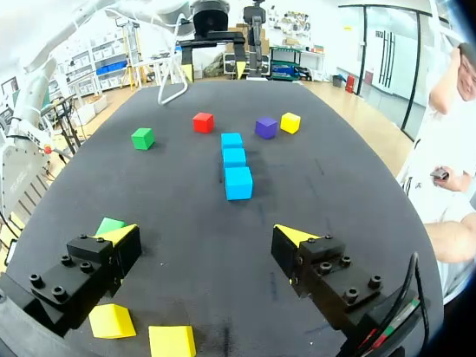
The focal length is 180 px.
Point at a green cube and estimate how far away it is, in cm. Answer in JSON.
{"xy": [142, 139], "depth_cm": 31.2}
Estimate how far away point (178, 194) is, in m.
0.240
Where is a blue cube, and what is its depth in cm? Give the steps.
Position in the image: (238, 182)
Edge pixels: (238, 168), (240, 199)
Apparent size = sqrt((240 - 238)^2 + (199 - 168)^2) = 31 px
Physical size ≈ 3.9 cm
Depth = focal length * physical size / apparent size = 180 * 3.9 / 31 = 22.6 cm
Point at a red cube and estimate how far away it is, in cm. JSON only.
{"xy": [204, 124], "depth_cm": 34.9}
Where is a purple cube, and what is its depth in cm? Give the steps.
Position in the image: (265, 126)
Edge pixels: (255, 128), (277, 128)
Apparent size = 277 - 255 = 22 px
Physical size ≈ 4.2 cm
Depth = focal length * physical size / apparent size = 180 * 4.2 / 22 = 34.4 cm
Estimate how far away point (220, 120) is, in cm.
40.3
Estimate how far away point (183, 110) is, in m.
0.461
